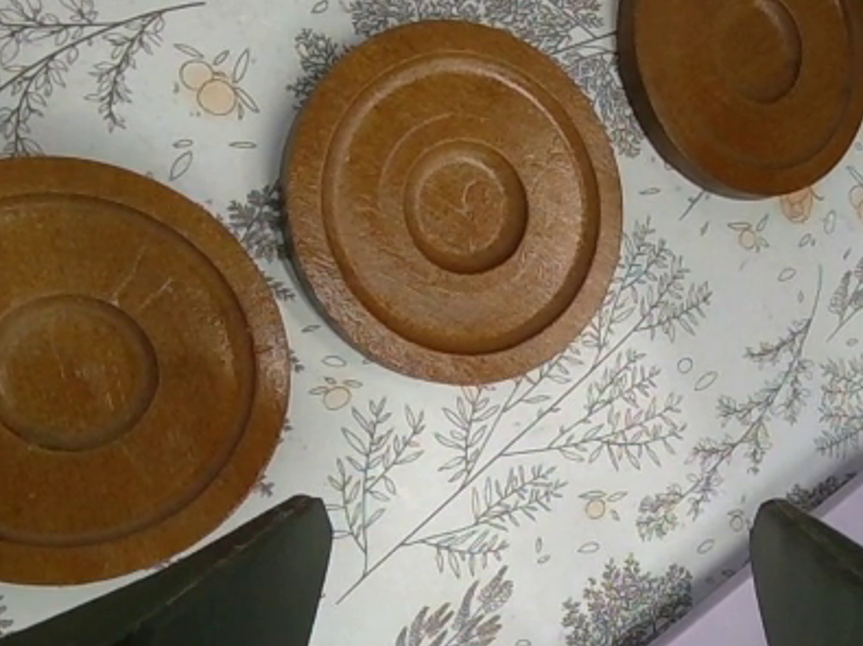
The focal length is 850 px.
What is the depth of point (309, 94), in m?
0.235
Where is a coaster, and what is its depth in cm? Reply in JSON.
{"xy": [75, 367], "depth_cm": 21.9}
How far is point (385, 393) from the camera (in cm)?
26.3
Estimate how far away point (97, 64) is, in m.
0.220
